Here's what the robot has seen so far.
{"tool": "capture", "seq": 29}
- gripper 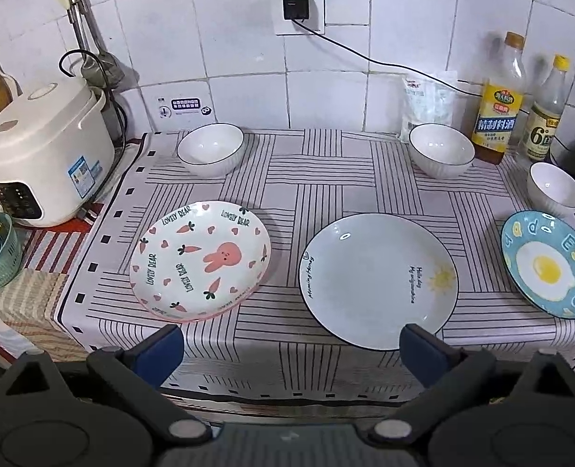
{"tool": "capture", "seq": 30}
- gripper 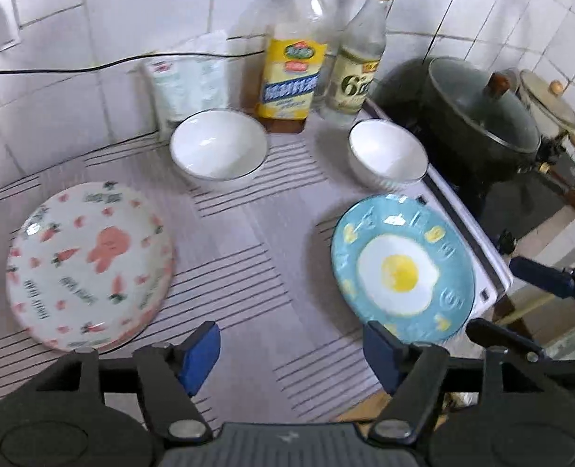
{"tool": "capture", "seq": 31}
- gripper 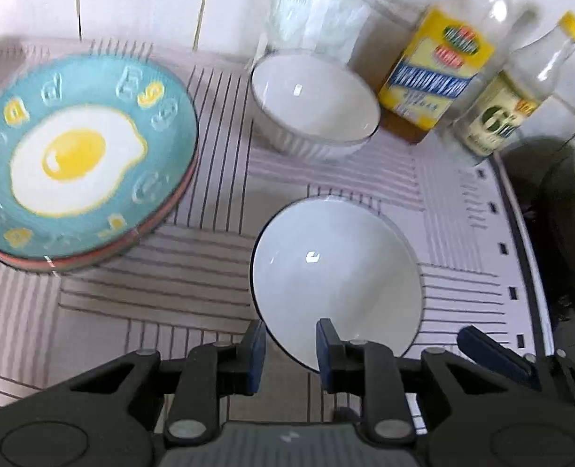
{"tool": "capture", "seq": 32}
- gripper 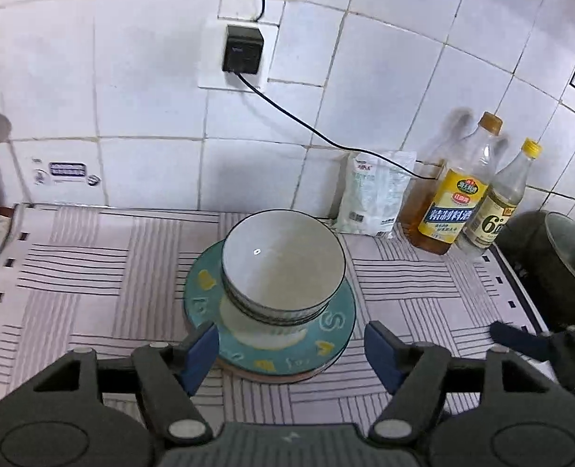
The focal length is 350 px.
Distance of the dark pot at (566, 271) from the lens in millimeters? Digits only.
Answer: 518
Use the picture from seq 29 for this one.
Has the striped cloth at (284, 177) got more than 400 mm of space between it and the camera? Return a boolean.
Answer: True
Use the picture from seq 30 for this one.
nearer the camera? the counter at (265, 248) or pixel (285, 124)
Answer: counter at (265, 248)
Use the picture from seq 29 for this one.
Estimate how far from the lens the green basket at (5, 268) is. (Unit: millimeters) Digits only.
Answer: 472
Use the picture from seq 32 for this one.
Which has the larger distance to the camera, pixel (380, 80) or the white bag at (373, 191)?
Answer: white bag at (373, 191)
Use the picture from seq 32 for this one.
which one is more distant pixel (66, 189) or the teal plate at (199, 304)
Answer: pixel (66, 189)
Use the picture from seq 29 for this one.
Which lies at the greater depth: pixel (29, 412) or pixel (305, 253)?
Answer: pixel (305, 253)
